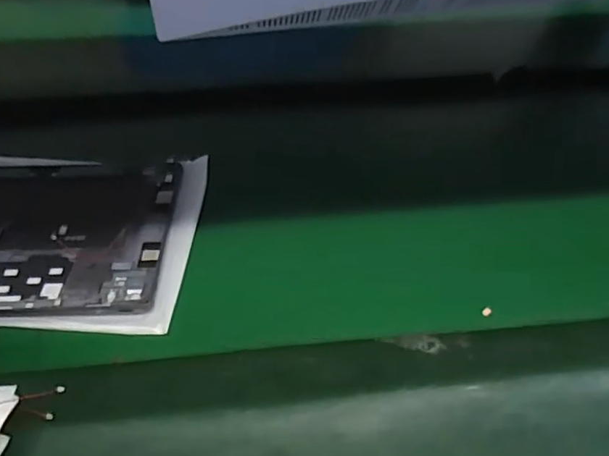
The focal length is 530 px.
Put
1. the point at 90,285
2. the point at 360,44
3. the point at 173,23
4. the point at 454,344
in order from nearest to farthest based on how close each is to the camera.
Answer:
1. the point at 454,344
2. the point at 90,285
3. the point at 173,23
4. the point at 360,44

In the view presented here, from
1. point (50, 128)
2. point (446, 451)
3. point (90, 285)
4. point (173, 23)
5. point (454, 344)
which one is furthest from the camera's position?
point (50, 128)

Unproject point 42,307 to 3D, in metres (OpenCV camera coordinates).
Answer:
(-0.193, 0.059, 0.399)

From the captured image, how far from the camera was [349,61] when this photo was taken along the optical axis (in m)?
0.931

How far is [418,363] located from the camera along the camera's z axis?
347 millimetres

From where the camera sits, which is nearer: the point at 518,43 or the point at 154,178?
the point at 154,178

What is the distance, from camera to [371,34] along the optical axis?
0.911 m

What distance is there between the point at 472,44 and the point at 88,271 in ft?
2.569

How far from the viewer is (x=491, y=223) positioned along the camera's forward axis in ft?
1.686

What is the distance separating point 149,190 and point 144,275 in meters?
0.097

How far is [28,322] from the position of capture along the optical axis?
39.3 centimetres

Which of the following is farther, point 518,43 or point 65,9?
point 65,9

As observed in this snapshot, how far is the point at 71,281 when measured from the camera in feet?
1.369

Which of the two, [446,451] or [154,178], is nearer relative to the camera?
[446,451]

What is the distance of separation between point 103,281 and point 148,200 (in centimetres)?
8.8

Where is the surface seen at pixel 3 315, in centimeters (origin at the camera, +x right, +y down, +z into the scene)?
(-21.9, 6.4, 39.5)

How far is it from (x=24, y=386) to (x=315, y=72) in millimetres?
757

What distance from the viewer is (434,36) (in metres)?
0.931

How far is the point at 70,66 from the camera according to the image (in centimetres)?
113.9

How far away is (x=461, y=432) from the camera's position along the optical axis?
32.0 cm

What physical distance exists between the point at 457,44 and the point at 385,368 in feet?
2.476

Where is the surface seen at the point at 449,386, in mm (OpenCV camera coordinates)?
(94, 102, 338)

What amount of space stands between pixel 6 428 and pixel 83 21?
1.158 metres
